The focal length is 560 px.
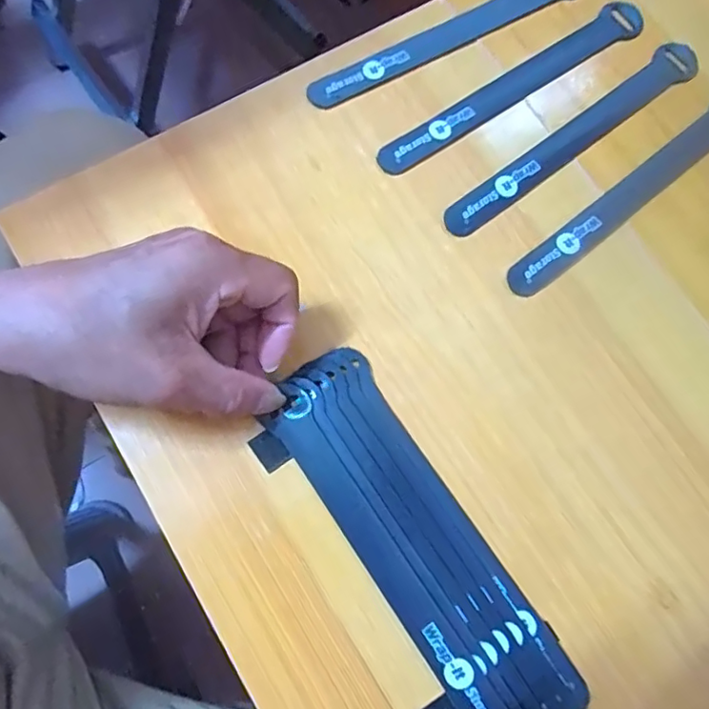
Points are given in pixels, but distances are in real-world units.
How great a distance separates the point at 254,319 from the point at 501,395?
13.2cm

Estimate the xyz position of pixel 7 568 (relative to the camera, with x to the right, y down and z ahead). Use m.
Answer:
(-0.224, 0.138, 0.362)

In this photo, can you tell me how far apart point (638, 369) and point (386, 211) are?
0.16 metres

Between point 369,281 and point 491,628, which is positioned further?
point 369,281

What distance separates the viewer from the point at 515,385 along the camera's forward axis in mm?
293

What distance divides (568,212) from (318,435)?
0.625ft

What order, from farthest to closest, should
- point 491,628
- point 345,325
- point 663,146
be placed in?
point 663,146, point 345,325, point 491,628

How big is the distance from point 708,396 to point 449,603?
17.3cm

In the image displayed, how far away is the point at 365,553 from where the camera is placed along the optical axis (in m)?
0.27

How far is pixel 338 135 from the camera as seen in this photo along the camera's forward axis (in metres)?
0.33

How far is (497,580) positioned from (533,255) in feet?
0.56

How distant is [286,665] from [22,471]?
0.721ft

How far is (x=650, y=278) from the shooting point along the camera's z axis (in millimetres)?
314

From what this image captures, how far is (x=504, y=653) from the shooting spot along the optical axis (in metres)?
0.26

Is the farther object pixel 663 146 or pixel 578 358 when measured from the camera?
pixel 663 146

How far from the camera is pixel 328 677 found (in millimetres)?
267

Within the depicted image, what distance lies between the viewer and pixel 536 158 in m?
0.33

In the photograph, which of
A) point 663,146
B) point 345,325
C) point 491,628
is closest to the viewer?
point 491,628

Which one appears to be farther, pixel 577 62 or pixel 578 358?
pixel 577 62

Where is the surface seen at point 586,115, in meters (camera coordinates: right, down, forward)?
(0.141, -0.145, 0.339)

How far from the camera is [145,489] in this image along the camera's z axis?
10.99 inches

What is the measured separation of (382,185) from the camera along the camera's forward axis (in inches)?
12.68

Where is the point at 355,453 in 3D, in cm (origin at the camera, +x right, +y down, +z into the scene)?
(0.1, 5.0, 28.2)
